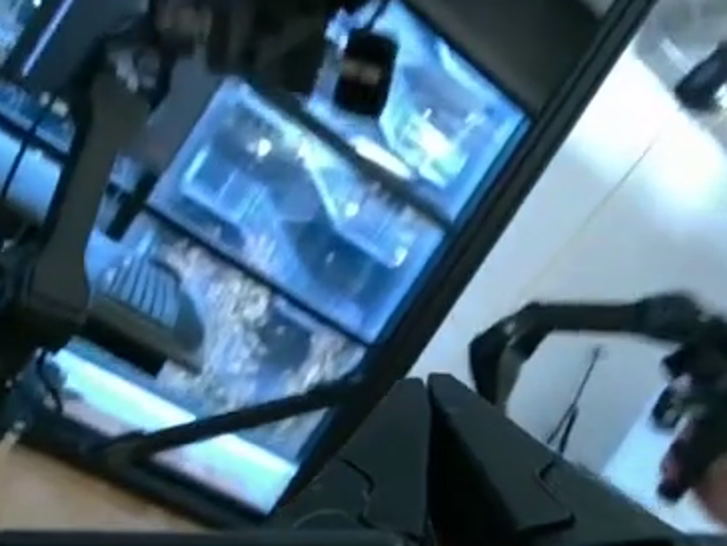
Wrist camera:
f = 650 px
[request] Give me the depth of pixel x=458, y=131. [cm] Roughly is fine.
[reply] 316
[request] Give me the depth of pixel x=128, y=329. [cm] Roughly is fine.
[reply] 99
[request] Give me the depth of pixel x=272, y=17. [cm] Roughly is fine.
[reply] 48
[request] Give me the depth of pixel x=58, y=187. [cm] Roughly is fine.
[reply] 67
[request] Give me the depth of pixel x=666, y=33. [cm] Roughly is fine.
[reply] 299
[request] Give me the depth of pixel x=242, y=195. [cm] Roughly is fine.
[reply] 317
